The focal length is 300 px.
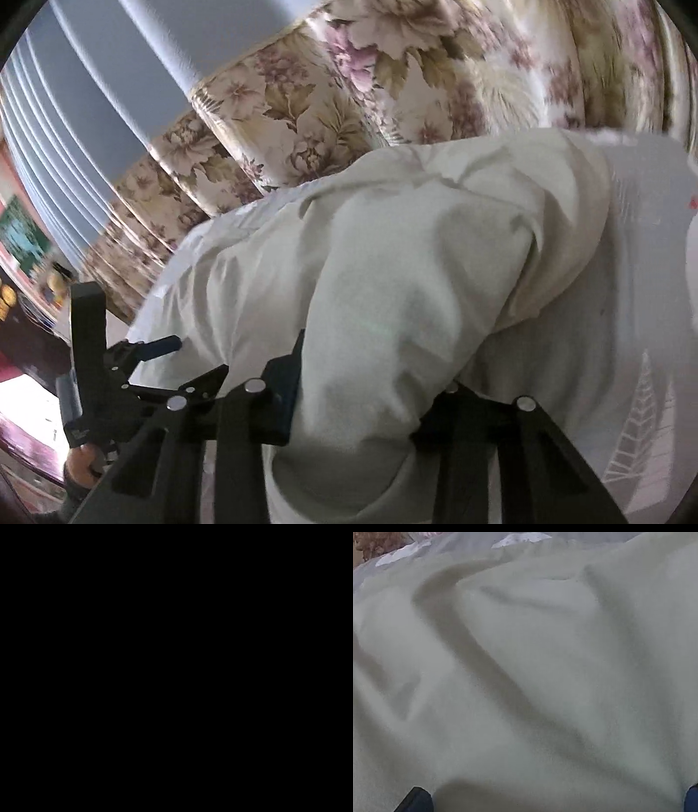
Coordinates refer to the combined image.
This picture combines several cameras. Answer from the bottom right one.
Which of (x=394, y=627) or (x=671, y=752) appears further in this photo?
(x=394, y=627)

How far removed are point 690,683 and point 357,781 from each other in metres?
0.144

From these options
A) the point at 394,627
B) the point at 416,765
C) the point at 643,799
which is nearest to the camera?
the point at 643,799

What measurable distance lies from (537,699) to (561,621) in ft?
0.113

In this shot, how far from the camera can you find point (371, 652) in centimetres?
14.8

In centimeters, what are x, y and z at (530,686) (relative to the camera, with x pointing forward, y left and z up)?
(12.2, -0.2, -0.6)

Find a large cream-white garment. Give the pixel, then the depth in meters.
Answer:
[580, 686], 0.116 meters

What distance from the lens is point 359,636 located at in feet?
0.525

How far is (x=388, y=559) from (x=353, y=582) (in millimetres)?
51

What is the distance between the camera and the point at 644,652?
11.5 centimetres

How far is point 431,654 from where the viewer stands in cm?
13.6

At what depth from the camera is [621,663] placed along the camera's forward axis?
11.4 cm

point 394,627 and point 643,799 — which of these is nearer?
point 643,799

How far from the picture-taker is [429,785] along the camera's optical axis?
11.0 centimetres

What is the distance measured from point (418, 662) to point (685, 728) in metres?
0.118

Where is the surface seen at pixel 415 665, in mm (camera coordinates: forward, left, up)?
(137, 52, 4)

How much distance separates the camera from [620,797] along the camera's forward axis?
0.314 ft

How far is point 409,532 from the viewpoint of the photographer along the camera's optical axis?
0.411 meters
